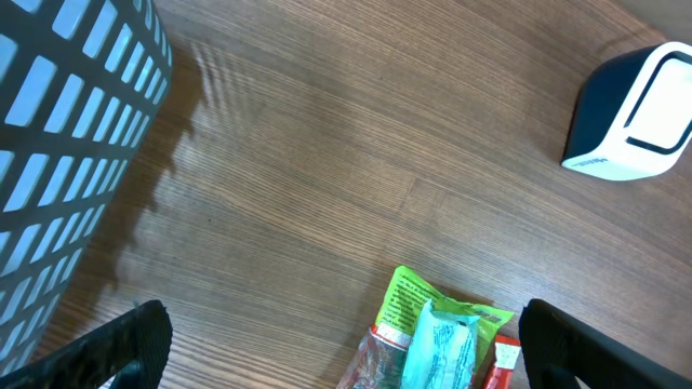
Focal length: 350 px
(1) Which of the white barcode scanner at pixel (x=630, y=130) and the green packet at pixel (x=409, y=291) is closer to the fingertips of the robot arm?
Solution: Of the white barcode scanner at pixel (x=630, y=130) and the green packet at pixel (x=409, y=291), the fingers are closer to the green packet.
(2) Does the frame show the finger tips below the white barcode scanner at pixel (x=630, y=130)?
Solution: Yes.
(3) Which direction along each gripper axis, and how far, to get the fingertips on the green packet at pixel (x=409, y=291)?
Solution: The fingertips will meet the green packet at pixel (x=409, y=291) after a gripper-frame move of 59 mm right, 158 mm down and 190 mm forward.
